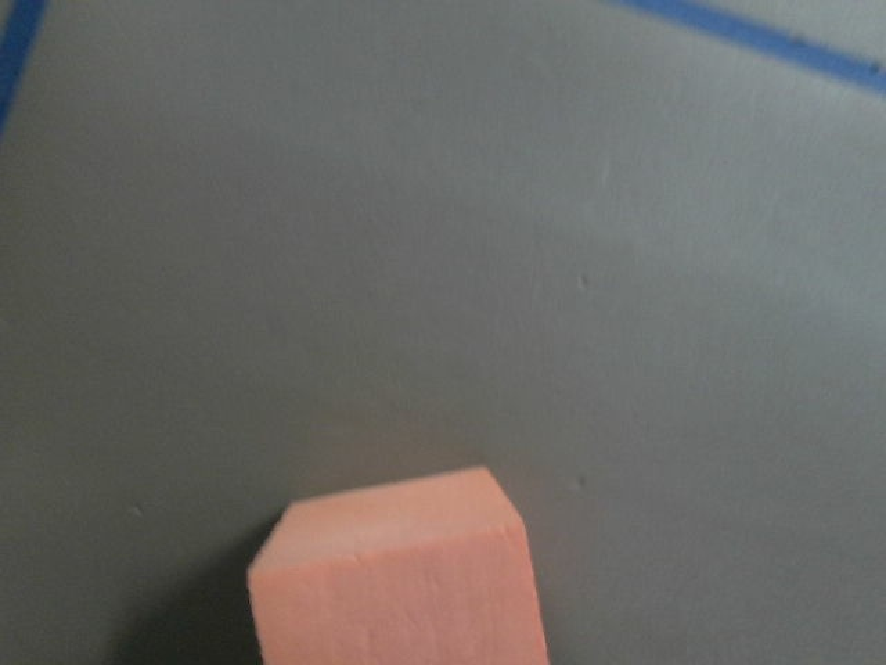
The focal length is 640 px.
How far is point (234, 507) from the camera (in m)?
0.198
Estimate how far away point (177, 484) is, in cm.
19.7
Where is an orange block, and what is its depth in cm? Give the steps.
Location: (393, 575)
Edge pixels: (253, 611), (532, 562)
Apparent size = sqrt((532 - 253)^2 + (611 - 562)^2) = 283 px
Actual size ≈ 6.2 cm
Distance from the camera = focal length * actual size / apparent size = 640 * 6.2 / 283 = 14.0 cm
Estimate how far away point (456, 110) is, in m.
0.205
